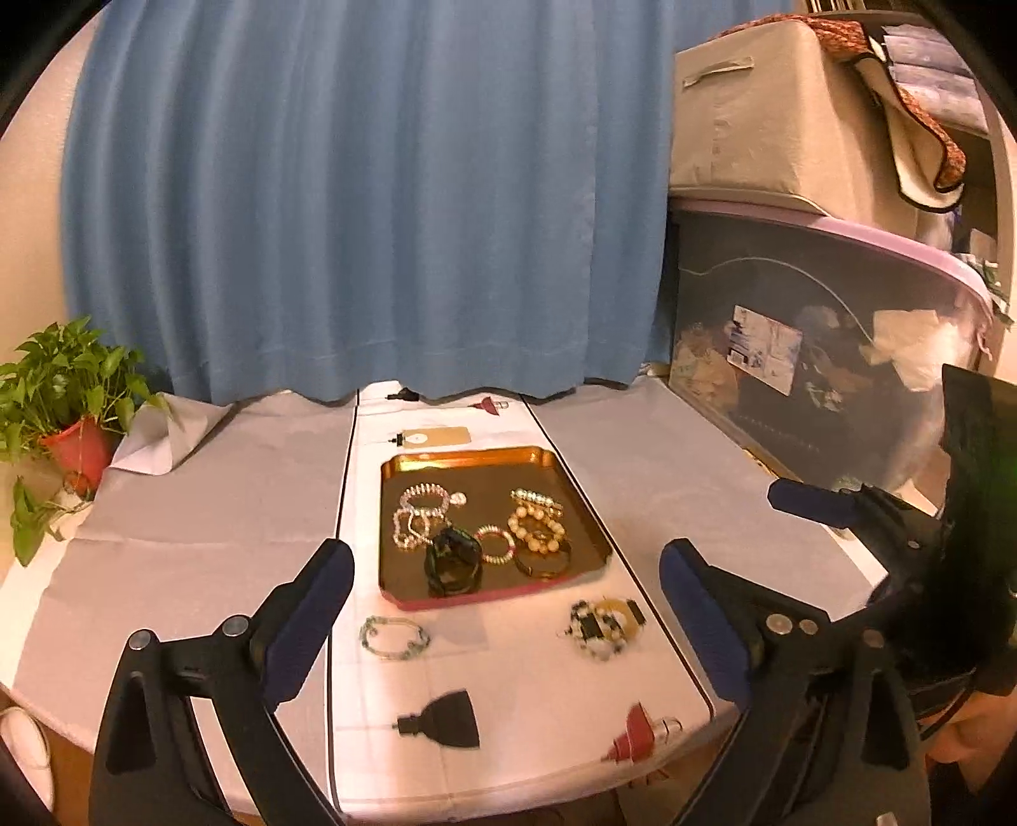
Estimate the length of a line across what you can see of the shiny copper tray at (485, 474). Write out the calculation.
True span ≈ 25.9 cm
Edges: (380, 534), (597, 520)
Apparent span = sqrt((597 - 380)^2 + (534 - 520)^2) = 217 px
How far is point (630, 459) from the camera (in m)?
0.598
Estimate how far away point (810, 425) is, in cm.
47.1
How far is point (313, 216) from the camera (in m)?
0.510
